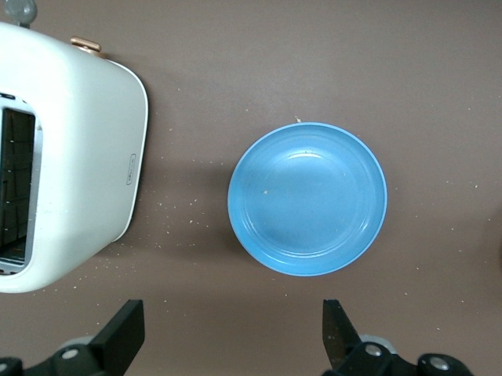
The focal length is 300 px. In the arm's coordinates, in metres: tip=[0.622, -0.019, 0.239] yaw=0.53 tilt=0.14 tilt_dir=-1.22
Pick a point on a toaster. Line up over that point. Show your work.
Toaster: at (74, 106)
Spot straight below the gripper: (250, 198)
Offset right in the picture: about -0.130 m
Offset up in the picture: about 0.113 m
Picture right, in the arm's axes = (cos(yaw), sin(yaw)) = (cos(0.53), sin(0.53)) = (0.863, 0.506)
Picture up, in the arm's axes = (-sin(yaw), cos(yaw)) = (-0.506, 0.863)
Move = offset right * picture right + offset up * picture up = -0.130 * (0.863, 0.506) + 0.113 * (-0.506, 0.863) = (-0.169, 0.032) m
Target = tip + move = (0.622, -0.019) + (-0.169, 0.032) = (0.453, 0.013) m
Length of the move = sqrt((-0.169)^2 + 0.032^2) = 0.172 m
Lined up before moving (within 0.02 m)? 0.172 >= 0.02, so no
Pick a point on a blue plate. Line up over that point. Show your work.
Blue plate: at (307, 191)
Spot straight below the gripper: (250, 198)
Offset right in the picture: about 0.075 m
Offset up in the picture: about 0.007 m
Picture right, in the arm's axes = (cos(yaw), sin(yaw)) = (cos(0.53), sin(0.53)) = (0.863, 0.506)
Picture up, in the arm's axes = (-sin(yaw), cos(yaw)) = (-0.506, 0.863)
Move = offset right * picture right + offset up * picture up = 0.075 * (0.863, 0.506) + 0.007 * (-0.506, 0.863) = (0.061, 0.044) m
Target = tip + move = (0.622, -0.019) + (0.061, 0.044) = (0.683, 0.025) m
Length of the move = sqrt(0.061^2 + 0.044^2) = 0.075 m
Lined up before moving (within 0.02 m)? 0.075 >= 0.02, so no
